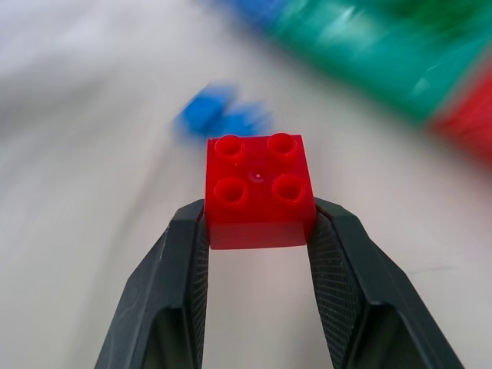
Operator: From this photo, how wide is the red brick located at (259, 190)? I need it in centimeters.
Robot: About 3.0 centimeters.
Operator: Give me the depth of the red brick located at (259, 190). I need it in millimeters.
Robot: Approximately 86 millimeters.
